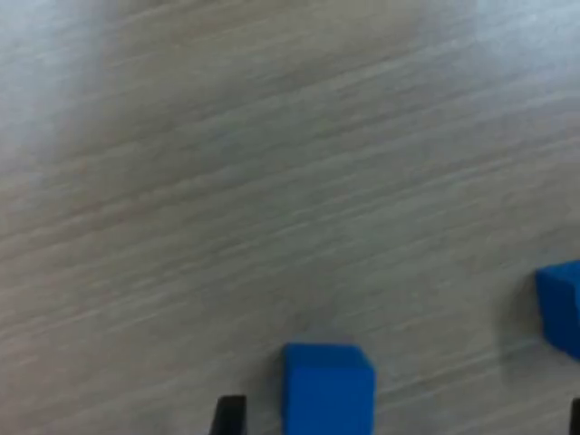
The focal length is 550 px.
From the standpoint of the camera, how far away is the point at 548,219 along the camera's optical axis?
0.191 metres

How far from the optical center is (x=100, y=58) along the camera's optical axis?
17.6 centimetres

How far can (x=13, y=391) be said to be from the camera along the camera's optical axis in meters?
0.180

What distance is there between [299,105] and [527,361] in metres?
0.118

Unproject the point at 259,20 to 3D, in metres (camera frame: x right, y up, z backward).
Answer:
(-0.009, 0.064, -0.179)

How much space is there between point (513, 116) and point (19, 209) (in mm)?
164

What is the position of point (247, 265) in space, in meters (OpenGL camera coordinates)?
(-0.014, -0.015, -0.184)

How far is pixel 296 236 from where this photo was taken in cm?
18.4

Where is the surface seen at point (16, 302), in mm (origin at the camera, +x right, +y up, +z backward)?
(-87, -27, -179)

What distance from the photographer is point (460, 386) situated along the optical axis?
0.629ft

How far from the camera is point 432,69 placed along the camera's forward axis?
0.605ft

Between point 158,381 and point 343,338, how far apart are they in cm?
6.3

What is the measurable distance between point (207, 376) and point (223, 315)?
2.1 cm

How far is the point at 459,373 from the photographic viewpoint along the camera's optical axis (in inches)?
7.54

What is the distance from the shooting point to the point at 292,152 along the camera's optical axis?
0.183m

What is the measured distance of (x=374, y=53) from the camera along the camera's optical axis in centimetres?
18.3

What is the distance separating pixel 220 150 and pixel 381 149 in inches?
2.11

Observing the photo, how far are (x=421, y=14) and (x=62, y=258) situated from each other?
0.141 meters
